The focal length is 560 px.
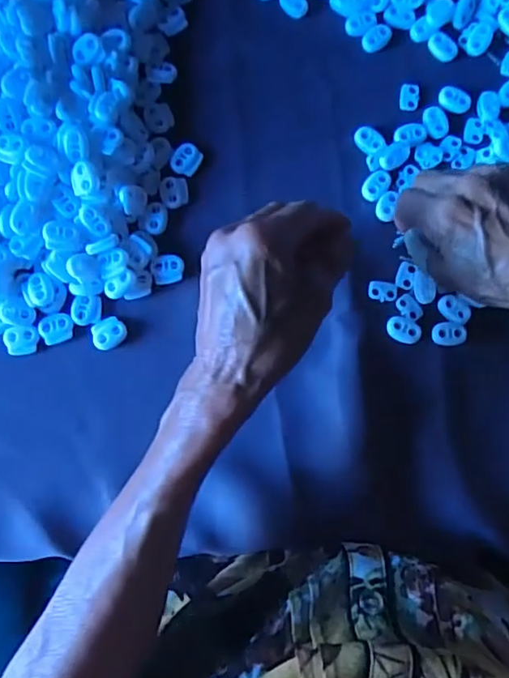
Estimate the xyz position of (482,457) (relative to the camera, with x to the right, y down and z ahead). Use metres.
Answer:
(0.145, 0.075, 0.355)

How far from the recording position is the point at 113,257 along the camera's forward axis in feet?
1.179

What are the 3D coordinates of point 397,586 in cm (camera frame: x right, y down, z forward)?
(7.9, 13.7, 30.9)

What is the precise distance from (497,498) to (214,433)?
20.0cm

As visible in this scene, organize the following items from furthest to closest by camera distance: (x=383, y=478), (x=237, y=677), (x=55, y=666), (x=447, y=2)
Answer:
(x=447, y=2), (x=383, y=478), (x=237, y=677), (x=55, y=666)

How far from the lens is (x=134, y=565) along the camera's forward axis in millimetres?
268

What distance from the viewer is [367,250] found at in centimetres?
37.6

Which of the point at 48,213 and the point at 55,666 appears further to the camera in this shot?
the point at 48,213

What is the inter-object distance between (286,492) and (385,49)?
31.1 centimetres

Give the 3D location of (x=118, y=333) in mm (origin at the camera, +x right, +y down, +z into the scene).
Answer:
(-88, -4, 365)

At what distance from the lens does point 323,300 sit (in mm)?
285

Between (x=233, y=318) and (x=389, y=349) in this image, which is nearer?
(x=233, y=318)

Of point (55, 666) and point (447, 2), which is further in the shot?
point (447, 2)

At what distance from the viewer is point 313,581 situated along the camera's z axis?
0.303 meters

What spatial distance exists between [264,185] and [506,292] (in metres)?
0.172

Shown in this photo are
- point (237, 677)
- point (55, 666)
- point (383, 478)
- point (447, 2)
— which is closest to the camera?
point (55, 666)

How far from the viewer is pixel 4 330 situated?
361mm

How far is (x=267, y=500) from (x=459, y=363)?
151mm

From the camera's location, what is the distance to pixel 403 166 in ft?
1.248

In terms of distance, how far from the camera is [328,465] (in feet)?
1.150

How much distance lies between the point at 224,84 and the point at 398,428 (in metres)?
0.262

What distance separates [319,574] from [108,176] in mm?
272

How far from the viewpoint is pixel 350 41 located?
397 millimetres
